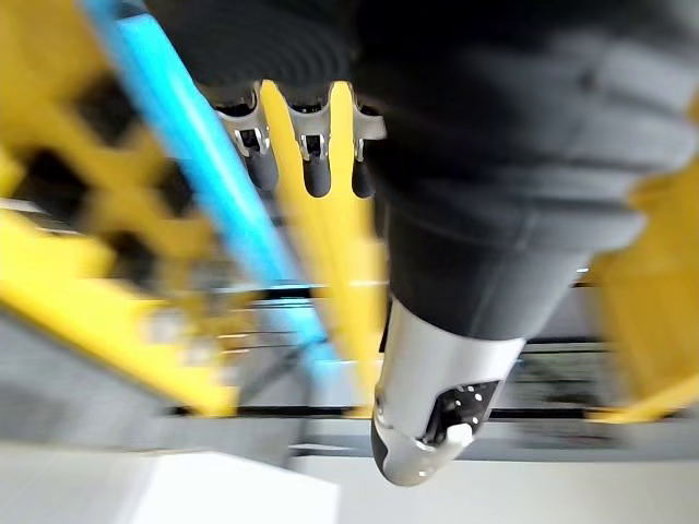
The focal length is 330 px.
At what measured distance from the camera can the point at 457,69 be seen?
0.171ft

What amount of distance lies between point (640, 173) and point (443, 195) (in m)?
0.035

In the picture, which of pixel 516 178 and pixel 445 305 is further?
pixel 445 305

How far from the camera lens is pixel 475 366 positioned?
4.40 inches

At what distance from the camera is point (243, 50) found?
0.070 metres

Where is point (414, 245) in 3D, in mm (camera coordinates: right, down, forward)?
(14, -6, 86)

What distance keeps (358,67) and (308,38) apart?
0.012m

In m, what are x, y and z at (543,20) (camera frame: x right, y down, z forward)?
(0.026, -0.035, 0.047)

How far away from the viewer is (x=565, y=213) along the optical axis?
0.060 m

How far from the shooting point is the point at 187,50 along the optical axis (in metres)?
0.071

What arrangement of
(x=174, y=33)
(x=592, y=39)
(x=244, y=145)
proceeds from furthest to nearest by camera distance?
(x=244, y=145)
(x=174, y=33)
(x=592, y=39)

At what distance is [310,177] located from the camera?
18.2 centimetres

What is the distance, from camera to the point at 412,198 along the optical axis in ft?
0.246

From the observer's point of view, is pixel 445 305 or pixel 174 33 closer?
pixel 174 33

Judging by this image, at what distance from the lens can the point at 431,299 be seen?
0.315 feet

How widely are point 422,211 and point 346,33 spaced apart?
0.039 m

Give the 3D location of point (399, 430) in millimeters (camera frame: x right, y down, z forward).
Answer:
(18, 78, 157)

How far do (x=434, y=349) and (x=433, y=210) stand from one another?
2.18 inches

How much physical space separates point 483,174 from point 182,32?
68 millimetres

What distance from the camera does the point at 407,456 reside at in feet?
0.549

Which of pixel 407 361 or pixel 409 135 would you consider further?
pixel 407 361

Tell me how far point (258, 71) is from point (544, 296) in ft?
0.296

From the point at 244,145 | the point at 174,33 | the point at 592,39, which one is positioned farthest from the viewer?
the point at 244,145
